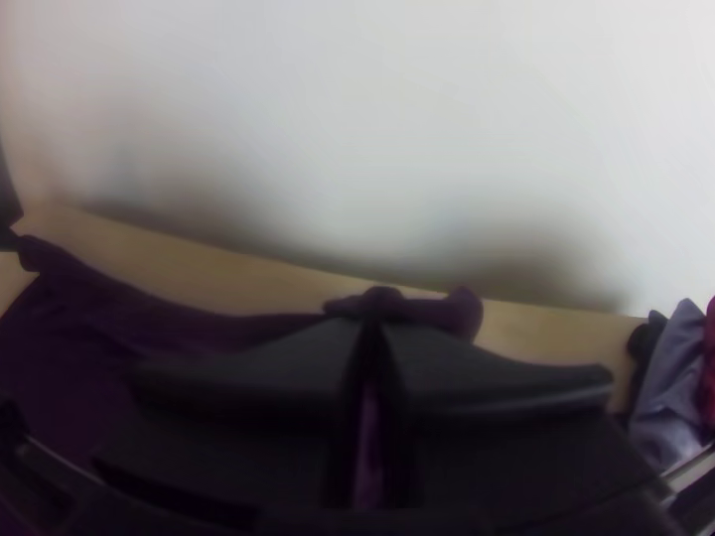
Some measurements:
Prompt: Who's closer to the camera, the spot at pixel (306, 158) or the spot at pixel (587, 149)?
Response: The spot at pixel (587, 149).

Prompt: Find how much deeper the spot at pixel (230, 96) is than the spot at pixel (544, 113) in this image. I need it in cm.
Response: About 8.4 centimeters.

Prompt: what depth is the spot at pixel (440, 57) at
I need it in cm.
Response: About 29.9 centimeters.

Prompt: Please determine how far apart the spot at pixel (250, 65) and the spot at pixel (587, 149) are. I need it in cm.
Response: About 42.0 centimeters.

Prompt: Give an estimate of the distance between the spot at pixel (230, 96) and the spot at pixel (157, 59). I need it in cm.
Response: About 15.5 centimeters.

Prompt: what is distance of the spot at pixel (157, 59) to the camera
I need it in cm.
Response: About 37.0 centimeters.

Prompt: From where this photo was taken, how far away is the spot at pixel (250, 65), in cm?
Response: About 35.3 centimeters.

